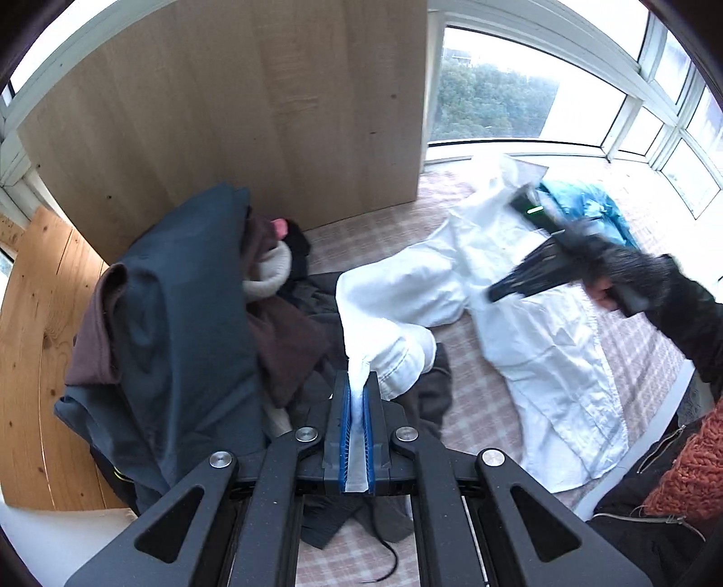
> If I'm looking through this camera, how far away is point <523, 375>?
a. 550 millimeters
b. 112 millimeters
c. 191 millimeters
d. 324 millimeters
d.
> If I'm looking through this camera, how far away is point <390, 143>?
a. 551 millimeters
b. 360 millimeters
b.
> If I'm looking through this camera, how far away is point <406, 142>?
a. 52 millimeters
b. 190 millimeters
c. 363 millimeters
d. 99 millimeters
c.
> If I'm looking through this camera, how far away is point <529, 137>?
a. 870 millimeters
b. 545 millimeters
b.
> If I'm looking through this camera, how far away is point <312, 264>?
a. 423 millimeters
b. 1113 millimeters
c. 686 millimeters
a.
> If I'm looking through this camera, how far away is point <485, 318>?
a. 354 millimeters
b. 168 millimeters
a.
